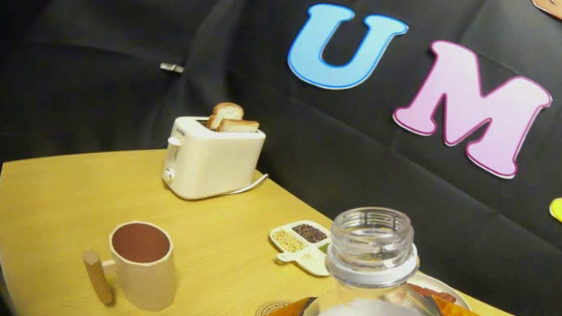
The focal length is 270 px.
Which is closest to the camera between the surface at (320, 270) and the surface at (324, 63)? The surface at (320, 270).
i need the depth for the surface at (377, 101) 654mm.
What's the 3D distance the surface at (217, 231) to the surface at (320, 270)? 210mm.
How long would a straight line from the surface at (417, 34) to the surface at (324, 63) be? 275mm.
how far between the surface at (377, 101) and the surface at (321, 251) 444mm.
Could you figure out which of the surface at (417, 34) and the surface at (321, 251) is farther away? The surface at (417, 34).
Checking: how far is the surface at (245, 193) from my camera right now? 688mm.
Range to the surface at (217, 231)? 491mm.
